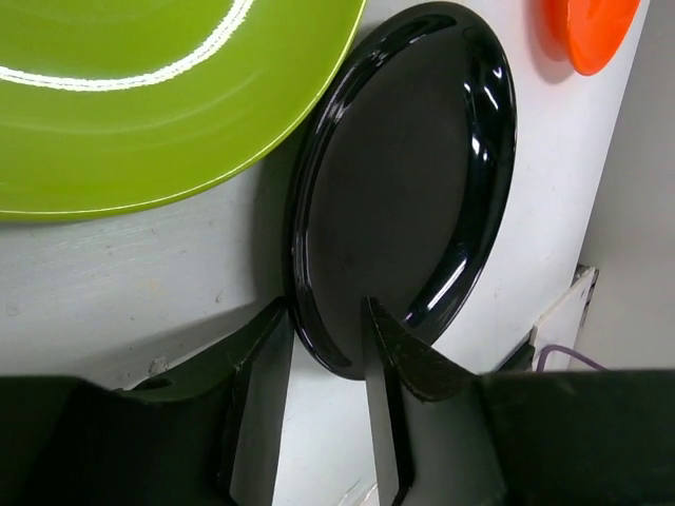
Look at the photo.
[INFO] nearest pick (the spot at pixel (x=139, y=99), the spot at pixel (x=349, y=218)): The spot at pixel (x=139, y=99).
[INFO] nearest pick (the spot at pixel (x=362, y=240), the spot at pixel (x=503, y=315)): The spot at pixel (x=362, y=240).
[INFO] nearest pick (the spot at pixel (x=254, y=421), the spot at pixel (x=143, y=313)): The spot at pixel (x=254, y=421).
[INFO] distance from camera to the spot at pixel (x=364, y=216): 16.1 centimetres.
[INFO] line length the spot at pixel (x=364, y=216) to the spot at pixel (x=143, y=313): 8.6 centimetres.
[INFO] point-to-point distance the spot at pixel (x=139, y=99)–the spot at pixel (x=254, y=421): 7.3 centimetres.
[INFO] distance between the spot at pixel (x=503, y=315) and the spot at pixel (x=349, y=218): 23.3 centimetres.
